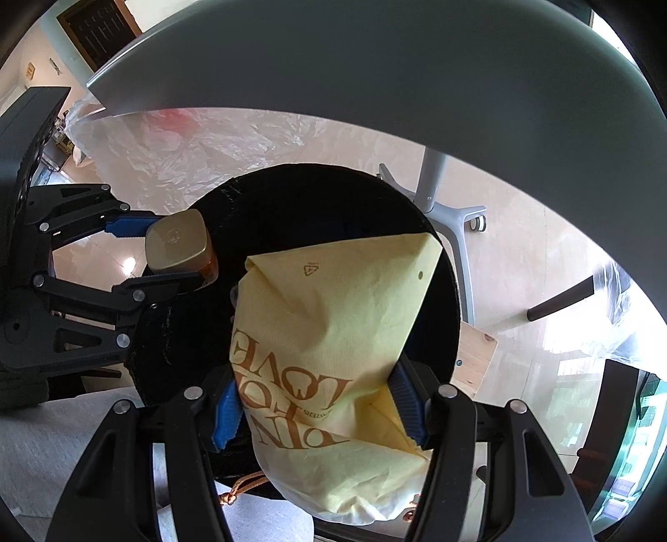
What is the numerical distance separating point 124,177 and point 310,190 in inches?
10.96

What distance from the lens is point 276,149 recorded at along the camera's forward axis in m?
0.45

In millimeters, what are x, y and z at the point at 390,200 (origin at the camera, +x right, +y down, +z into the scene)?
(48, -58, 172)

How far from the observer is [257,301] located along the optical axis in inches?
3.92

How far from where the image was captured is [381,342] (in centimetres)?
9.0

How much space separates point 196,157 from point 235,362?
379 millimetres

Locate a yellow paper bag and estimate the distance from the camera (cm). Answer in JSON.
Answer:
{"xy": [329, 334], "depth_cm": 8.7}

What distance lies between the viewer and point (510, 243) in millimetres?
816

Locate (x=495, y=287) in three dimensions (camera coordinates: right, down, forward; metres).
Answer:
(0.623, 0.021, 0.778)

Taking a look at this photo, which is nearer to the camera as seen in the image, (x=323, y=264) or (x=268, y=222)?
(x=323, y=264)

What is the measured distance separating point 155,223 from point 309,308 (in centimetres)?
12.2

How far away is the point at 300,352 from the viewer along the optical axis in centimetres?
8.7

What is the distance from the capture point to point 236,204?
19.9 centimetres

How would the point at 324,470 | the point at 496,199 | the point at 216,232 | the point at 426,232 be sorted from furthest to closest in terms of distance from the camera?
the point at 496,199
the point at 216,232
the point at 426,232
the point at 324,470

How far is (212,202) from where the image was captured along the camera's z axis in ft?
0.62

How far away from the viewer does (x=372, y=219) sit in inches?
7.62

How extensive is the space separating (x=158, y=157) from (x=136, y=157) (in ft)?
0.12

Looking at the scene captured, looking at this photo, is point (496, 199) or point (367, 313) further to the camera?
point (496, 199)
